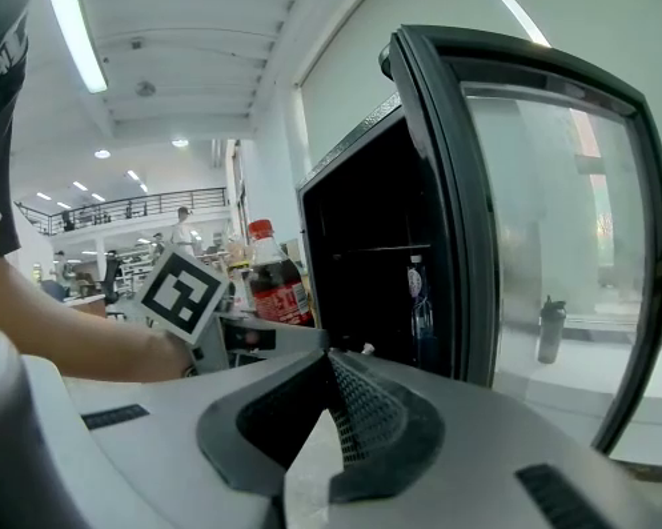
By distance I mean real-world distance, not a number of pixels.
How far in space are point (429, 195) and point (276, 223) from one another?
2.346 meters

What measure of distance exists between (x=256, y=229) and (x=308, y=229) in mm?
196

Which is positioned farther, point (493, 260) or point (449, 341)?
point (449, 341)

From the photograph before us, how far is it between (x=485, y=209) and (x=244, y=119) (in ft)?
11.497

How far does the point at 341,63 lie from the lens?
1168 mm

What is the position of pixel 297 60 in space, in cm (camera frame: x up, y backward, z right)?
(198.6, -139.5, -32.8)

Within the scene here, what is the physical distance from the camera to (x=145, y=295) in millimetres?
137

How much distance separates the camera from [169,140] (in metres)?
2.043

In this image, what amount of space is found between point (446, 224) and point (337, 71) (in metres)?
1.912

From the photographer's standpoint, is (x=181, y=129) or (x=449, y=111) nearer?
(x=449, y=111)

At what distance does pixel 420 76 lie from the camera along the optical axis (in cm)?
9.5

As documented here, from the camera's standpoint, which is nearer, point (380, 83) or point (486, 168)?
point (486, 168)

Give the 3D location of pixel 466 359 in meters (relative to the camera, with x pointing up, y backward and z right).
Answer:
(-0.065, -0.115, 0.090)

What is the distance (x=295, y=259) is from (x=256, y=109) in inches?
88.84

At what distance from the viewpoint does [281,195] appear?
2.019 metres

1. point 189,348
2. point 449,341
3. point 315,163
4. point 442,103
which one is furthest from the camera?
point 315,163

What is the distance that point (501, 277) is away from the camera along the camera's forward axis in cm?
11.6

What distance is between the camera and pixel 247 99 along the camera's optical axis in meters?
2.121

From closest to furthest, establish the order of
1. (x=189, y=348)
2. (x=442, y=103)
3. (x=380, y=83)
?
(x=442, y=103)
(x=189, y=348)
(x=380, y=83)

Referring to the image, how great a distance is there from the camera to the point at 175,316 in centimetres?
14.5

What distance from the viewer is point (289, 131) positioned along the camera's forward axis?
1706 millimetres

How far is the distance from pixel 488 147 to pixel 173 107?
11.089 ft

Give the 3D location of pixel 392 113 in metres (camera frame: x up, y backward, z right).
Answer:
(0.164, -0.181, 0.068)
